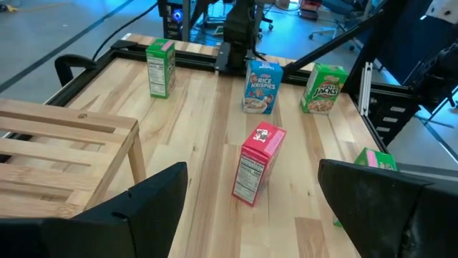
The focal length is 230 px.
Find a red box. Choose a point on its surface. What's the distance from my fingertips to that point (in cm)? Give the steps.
Where the fingertips would meet: pixel (252, 171), depth ≈ 11.0 cm
Red box: pixel (259, 164), depth ≈ 32.3 cm
Forward = object depth − fingertip depth = 32.3 − 11.0 = 21.3 cm
Right of the fingertips ≈ 2.9 cm
Down from the fingertips ≈ 2.7 cm
Total distance = √(forward² + right² + down²) = √(21.3² + 2.9² + 2.7²) = 21.7 cm
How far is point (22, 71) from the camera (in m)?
1.981
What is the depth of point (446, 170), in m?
1.788
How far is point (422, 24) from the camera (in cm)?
249.9
